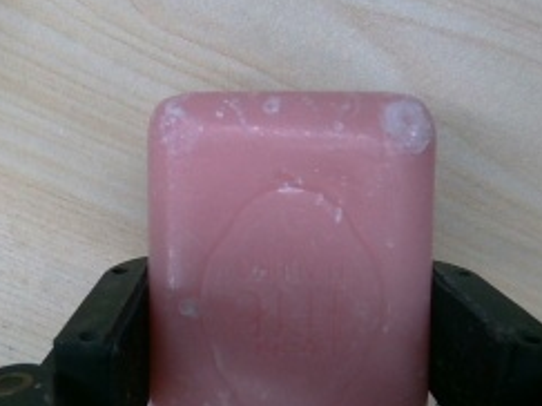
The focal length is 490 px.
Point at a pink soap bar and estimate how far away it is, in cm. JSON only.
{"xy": [291, 172], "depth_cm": 8.1}
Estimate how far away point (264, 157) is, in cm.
8.1
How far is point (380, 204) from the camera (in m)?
0.081
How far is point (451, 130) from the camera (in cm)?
12.3
